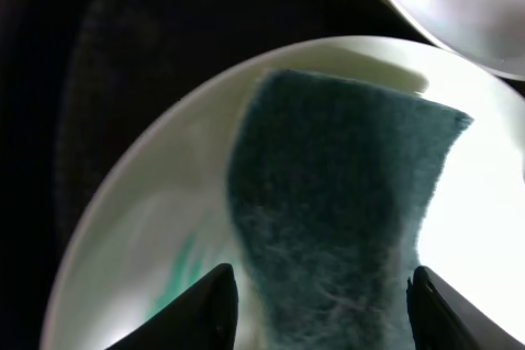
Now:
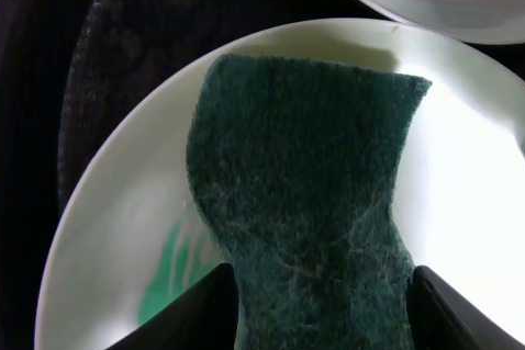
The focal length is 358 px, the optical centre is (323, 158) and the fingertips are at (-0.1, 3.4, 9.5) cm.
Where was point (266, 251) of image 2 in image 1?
[307, 279]
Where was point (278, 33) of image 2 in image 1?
[327, 46]
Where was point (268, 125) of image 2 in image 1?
[325, 151]
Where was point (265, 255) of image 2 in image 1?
[305, 282]
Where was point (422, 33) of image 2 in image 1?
[461, 63]
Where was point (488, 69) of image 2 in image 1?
[514, 104]
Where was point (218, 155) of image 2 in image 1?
[264, 177]
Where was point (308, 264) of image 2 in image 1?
[352, 295]
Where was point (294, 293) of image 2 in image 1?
[335, 323]
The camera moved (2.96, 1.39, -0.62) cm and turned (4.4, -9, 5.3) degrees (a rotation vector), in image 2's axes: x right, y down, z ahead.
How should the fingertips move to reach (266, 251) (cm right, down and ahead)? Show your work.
Same point in image 1: (307, 279)
Lens distortion: small
Corrected for the turn = (307, 279) rotated by (-4.4, 9, -5.3) degrees = (377, 310)
Shift in x = 377 − 266 = 111 px
Pixels from centre = 377 − 323 = 54 px
Depth = (focal length × move right − pixels from centre × move ahead) ÷ shift = (358 × 2.96 − 54 × (-0.62)) ÷ 111 = (1059.68 − (-33.48)) ÷ 111 = 1093.16 ÷ 111 = 9.8 cm
Right of the camera = (x − centre x) × depth ÷ focal length = (266 − 323) × 9.8 ÷ 358 = -1.6 cm
Down from the camera = (y − centre y) × depth ÷ focal length = (251 − 158) × 9.8 ÷ 358 = 2.5 cm
From the fingertips = (right, down, depth) − fingertips = (-1.6, 2.5, 9.8) − (-0.1, 3.4, 9.5) = (-1.5, -0.9, 0.3) cm
Between the fingers? maybe
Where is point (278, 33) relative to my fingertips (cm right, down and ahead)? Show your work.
Same point in image 1: (327, 46)
Lens distortion: small
Corrected for the turn = (327, 46) rotated by (-4.4, 9, -5.3) degrees = (374, 72)
Shift in x = 374 − 278 = 96 px
Pixels from centre = 374 − 323 = 51 px
Depth = (focal length × move right − pixels from centre × move ahead) ÷ shift = (358 × 2.96 − 51 × (-0.62)) ÷ 96 = (1059.68 − (-31.62)) ÷ 96 = 1091.3 ÷ 96 = 11.4 cm
Right of the camera = (x − centre x) × depth ÷ focal length = (278 − 323) × 11.4 ÷ 358 = -1.4 cm
Down from the camera = (y − centre y) × depth ÷ focal length = (33 − 158) × 11.4 ÷ 358 = -4.0 cm
From the fingertips = (right, down, depth) − fingertips = (-1.4, -4.0, 11.4) − (-0.1, 3.4, 9.5) = (-1.3, -7.4, 1.9) cm
Between the fingers? no
